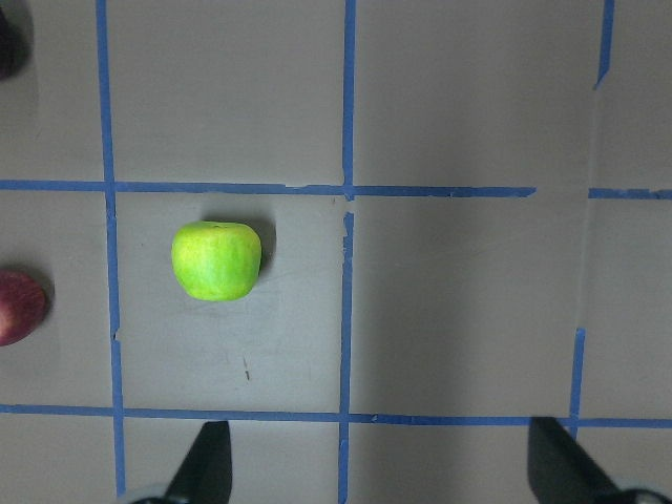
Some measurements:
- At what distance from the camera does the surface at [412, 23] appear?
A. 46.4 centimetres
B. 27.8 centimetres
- A. 46.4 centimetres
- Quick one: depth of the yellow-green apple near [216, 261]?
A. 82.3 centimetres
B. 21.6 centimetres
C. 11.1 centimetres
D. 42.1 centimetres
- D. 42.1 centimetres
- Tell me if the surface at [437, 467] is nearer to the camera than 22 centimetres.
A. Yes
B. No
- B. No
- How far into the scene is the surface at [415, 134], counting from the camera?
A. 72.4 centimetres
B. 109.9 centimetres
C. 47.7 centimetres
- C. 47.7 centimetres
